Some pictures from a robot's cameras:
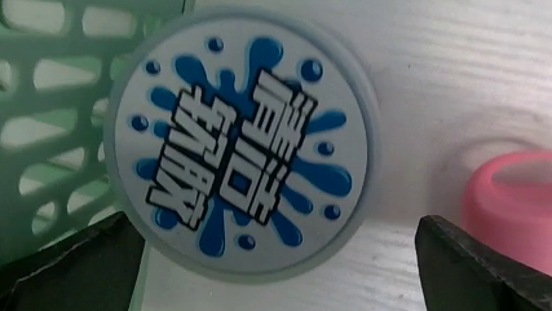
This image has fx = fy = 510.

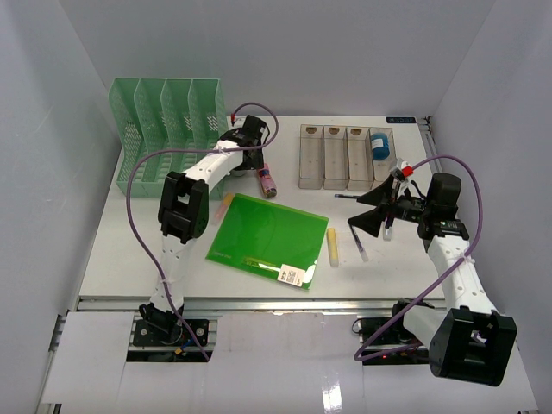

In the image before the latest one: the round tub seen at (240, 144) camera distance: 11.2 cm
